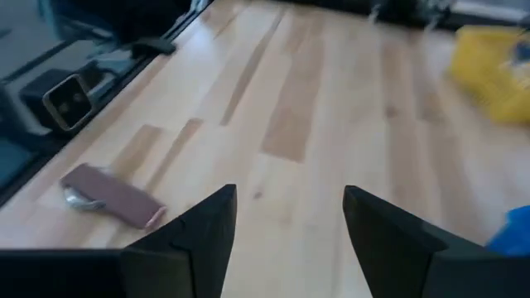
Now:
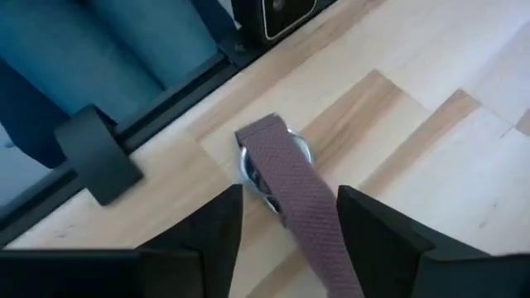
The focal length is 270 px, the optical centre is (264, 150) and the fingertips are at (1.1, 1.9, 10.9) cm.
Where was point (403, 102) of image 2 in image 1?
[163, 133]
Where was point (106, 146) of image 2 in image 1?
out of view
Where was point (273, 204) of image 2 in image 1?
[97, 206]
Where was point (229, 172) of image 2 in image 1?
[61, 206]
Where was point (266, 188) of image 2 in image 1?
[87, 198]
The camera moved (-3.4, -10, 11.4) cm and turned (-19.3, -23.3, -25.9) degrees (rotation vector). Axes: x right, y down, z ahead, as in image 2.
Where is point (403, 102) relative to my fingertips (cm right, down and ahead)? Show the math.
In image 1: (163, 133)
Lens distortion: small
With the camera's turn undone = (163, 133) rotated by (19.3, 23.3, 25.9) degrees = (310, 21)
Shift in x = 310 - 403 = -93 px
Pixels from centre = 310 - 264 = 46 px
Depth = (focal length · move right - pixels from centre · move ahead) / shift = (270 · (-3.4) - 46 · 11.4) / (-93) = (-918 - 524.4) / (-93) = -1442.4 / (-93) = 15.5 cm
Right of the camera = (x - centre x) · depth / focal length = (403 - 264) · 15.5 / 270 = 8.0 cm
Down from the camera = (y - centre y) · depth / focal length = (102 - 150) · 15.5 / 270 = -2.8 cm
Offset = (right, down, depth) - fingertips = (8.0, -2.8, 15.5) - (1.1, 1.9, 10.9) = (6.9, -4.7, 4.6) cm
Would the fingertips close on that exact spot? no
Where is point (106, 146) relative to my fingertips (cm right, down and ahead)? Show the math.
In image 1: out of view, so can't triangulate
Estimated depth ≈ 14.4 cm
Right of the camera = (x - centre x) · depth / focal length = (106 - 264) · 14.4 / 270 = -8.4 cm
Down from the camera = (y - centre y) · depth / focal length = (146 - 150) · 14.4 / 270 = -0.2 cm
Offset = (right, down, depth) - fingertips = (-8.4, -0.2, 14.4) - (1.1, 1.9, 10.9) = (-9.5, -2.1, 3.5) cm
Would the fingertips close on that exact spot? no
